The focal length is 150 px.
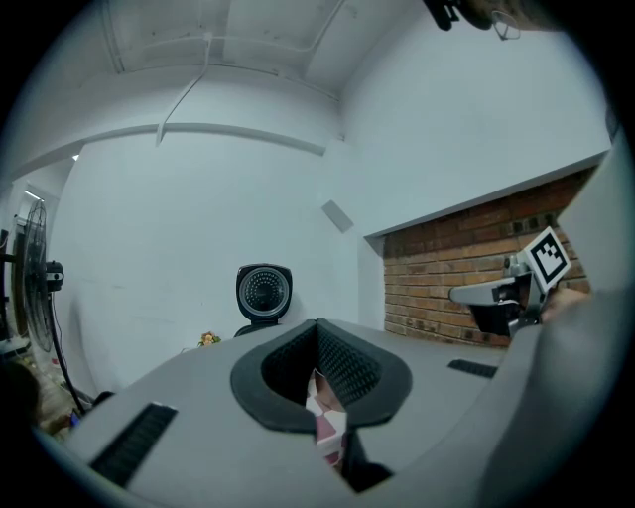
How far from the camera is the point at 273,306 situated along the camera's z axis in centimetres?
68.1

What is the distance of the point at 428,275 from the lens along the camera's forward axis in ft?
2.08

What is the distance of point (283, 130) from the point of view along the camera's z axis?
0.91 m

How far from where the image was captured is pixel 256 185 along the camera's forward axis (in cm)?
84.9

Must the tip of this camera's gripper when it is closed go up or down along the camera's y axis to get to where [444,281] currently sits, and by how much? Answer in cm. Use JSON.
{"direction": "down", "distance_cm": 9.0}

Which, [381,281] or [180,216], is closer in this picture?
[180,216]

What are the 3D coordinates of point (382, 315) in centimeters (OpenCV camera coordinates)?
(43.2, 41.4, 86.2)

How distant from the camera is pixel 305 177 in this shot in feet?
3.26

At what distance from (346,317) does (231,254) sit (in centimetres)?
78.1

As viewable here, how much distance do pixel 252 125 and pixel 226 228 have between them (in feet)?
2.49

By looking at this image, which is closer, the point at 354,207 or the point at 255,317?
the point at 255,317

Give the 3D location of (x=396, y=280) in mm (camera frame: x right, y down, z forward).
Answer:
(486, 179, 815)

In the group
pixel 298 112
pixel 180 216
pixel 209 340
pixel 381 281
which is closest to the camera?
pixel 209 340

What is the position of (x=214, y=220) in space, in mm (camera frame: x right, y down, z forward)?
(-549, -163, 727)

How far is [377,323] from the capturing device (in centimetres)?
84.2

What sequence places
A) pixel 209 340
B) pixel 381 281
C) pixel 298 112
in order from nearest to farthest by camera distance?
pixel 209 340
pixel 381 281
pixel 298 112

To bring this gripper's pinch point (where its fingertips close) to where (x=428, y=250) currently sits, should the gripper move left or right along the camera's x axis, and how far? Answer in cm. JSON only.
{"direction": "right", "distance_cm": 56.0}

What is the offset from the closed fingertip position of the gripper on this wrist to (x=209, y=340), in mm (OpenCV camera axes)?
(-471, 348, 411)

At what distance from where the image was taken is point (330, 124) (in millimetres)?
1110

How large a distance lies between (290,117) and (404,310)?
1576 mm

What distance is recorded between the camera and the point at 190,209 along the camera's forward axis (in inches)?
26.64

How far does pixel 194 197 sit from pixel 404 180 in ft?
3.67

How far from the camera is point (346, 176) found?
0.94 metres

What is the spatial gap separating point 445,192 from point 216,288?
112.5cm

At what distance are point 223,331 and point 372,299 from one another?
86.6 centimetres

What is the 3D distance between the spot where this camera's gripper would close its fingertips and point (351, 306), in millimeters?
839

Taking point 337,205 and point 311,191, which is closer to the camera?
point 337,205
